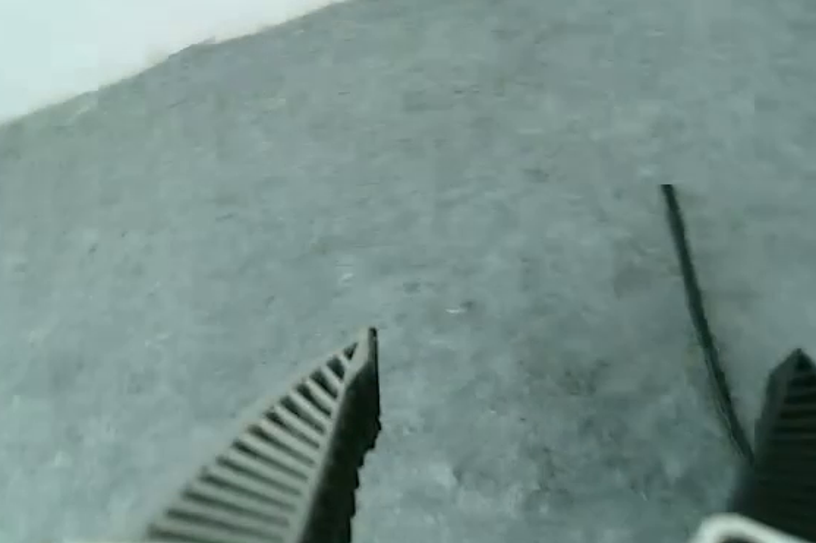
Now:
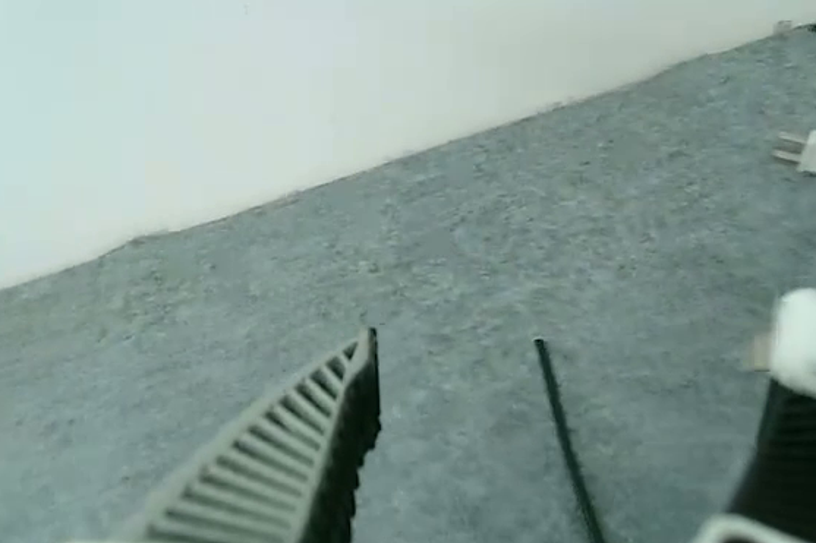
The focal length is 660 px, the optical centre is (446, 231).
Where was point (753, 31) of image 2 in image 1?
out of view
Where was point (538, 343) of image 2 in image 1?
[665, 189]
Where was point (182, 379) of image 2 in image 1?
[263, 212]
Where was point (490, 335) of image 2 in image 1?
[603, 176]
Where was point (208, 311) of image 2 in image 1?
[280, 134]
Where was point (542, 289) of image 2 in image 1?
[664, 115]
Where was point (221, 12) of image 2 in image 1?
out of view
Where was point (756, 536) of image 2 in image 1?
on the gripper
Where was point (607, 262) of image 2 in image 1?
[744, 82]
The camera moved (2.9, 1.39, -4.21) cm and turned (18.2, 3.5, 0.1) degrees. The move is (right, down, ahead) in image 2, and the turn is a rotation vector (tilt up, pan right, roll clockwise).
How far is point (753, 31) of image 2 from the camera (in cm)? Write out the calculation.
Same point in image 1: out of view, so can't triangulate
Depth by eye ≈ 49.8 cm
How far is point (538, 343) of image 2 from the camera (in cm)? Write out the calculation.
Same point in image 1: (665, 189)
Lens distortion: small
Without the rotation = (665, 189) rotated by (-18.2, -3.5, -0.1) degrees = (627, 401)
Disparity in x = 627 - 538 = 89 px
Pixels from centre = 627 - 446 = 181 px
Depth = (focal length · move right - pixels from centre · move ahead) / disparity = (660 · 2.9 - 181 · (-4.21)) / 89 = (1914 - (-762.01)) / 89 = 2676.01 / 89 = 30.1 cm
